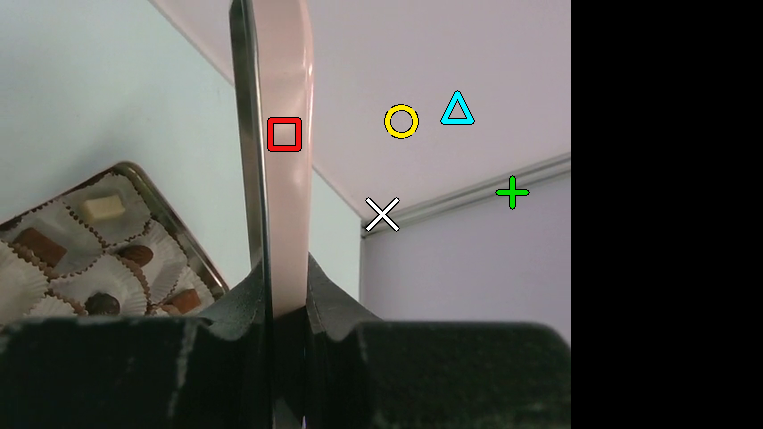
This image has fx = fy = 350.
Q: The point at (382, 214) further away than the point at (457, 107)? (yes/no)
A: yes
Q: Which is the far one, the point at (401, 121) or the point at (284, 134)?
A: the point at (401, 121)
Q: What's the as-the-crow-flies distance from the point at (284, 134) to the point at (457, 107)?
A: 62.2 cm
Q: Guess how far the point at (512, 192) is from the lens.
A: 69.2 cm
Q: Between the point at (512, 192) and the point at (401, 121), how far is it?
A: 28.2 cm
